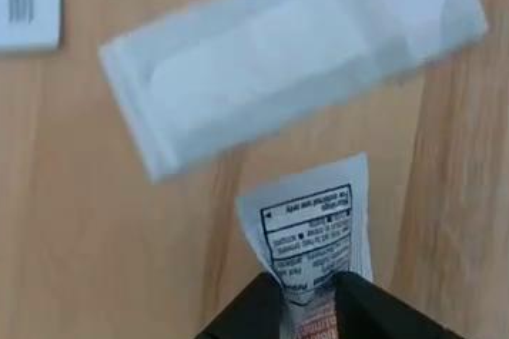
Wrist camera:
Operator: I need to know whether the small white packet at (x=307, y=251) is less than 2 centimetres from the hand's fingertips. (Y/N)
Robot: Y
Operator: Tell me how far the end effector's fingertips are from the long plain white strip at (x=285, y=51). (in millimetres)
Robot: I estimate 57 millimetres.
